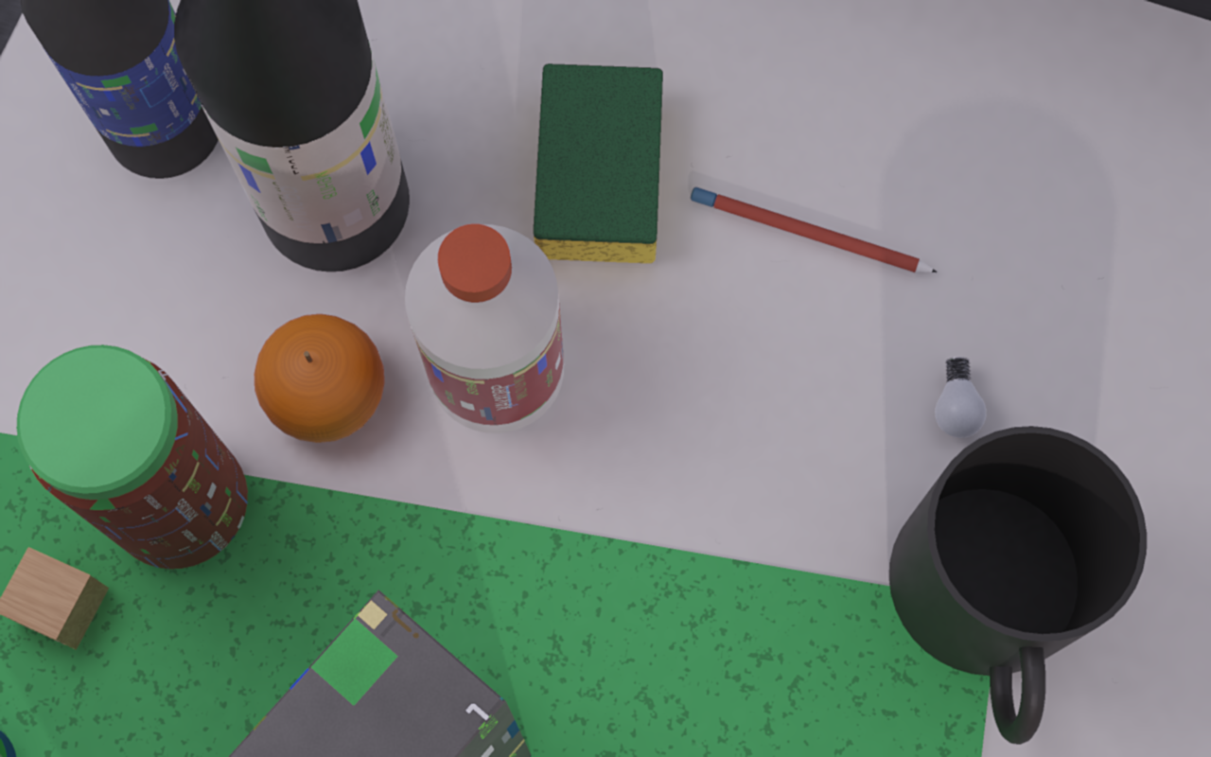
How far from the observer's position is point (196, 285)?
89.0 cm

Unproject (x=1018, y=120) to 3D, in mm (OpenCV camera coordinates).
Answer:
(212, -132, 915)

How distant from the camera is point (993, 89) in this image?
3.020 feet

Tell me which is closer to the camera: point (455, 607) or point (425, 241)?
point (455, 607)

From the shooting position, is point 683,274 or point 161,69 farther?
point 683,274

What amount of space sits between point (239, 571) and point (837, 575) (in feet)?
0.931

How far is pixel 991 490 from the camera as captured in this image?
2.800ft

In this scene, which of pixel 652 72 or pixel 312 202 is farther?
pixel 652 72

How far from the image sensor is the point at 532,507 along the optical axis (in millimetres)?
857

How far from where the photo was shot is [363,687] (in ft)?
2.026

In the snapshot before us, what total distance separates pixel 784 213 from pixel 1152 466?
0.218 metres

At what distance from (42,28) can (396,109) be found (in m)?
0.201

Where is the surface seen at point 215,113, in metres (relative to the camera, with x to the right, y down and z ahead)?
(-0.161, -0.109, 0.735)

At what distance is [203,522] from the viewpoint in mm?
796

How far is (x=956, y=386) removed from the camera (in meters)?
0.854

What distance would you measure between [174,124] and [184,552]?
0.208 metres

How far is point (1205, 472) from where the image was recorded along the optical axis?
861 mm
